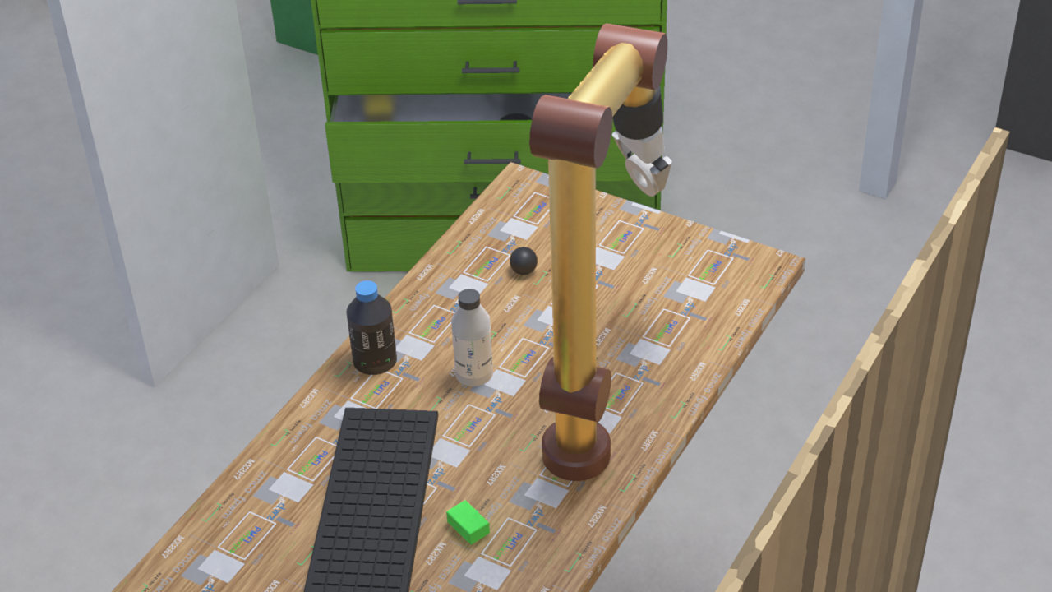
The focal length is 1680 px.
viewer distance to the block located at (468, 522) (metres): 2.16
viewer distance to pixel (647, 555) (metres): 3.33
viewer distance to the ball located at (523, 261) (metres): 2.52
viewer distance to the bottle located at (371, 330) (metres): 2.34
viewer distance to pixel (757, 472) (metres): 3.49
viewer distance to pixel (604, 469) (metres): 2.24
